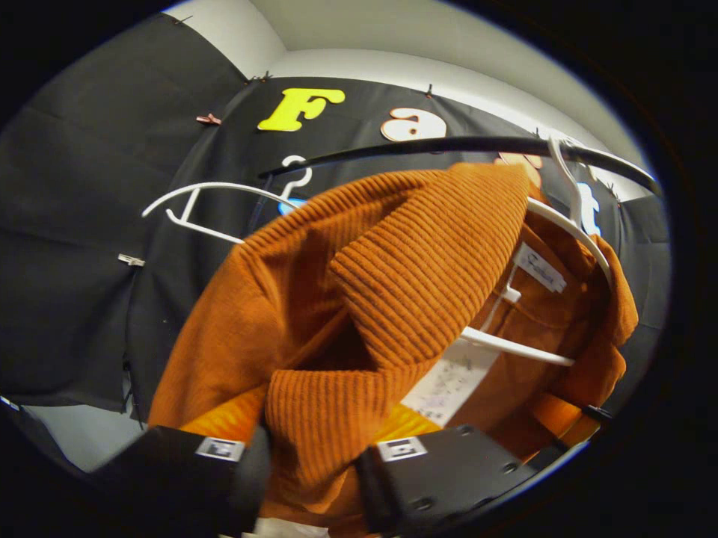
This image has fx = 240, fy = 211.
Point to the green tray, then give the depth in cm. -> There isn't a green tray in this view.
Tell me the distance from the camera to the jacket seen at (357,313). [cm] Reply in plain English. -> Estimated at 8.0 cm.
